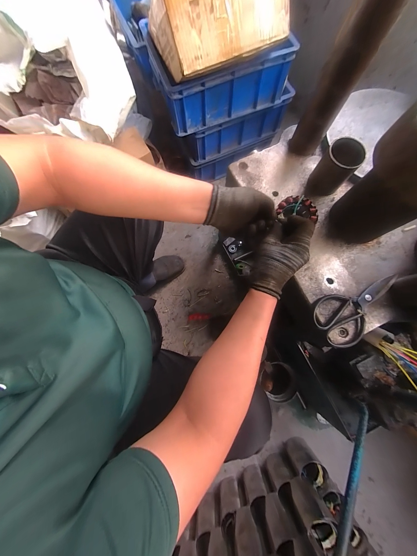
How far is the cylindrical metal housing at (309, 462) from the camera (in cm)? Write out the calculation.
Edge pixels: (287, 439), (322, 487)
Actual size ≈ 20.4 cm
Apparent size = sqrt((322 - 287)^2 + (487 - 439)^2) = 59 px
Focal length ≈ 200 px
Depth = focal length * actual size / apparent size = 200 * 20.4 / 59 = 69.2 cm
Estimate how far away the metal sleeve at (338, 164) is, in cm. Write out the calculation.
Edge pixels: (353, 138), (311, 197)
Actual size ≈ 15.1 cm
Apparent size = sqrt((353 - 311)^2 + (197 - 138)^2) = 72 px
Depth = focal length * actual size / apparent size = 200 * 15.1 / 72 = 41.9 cm
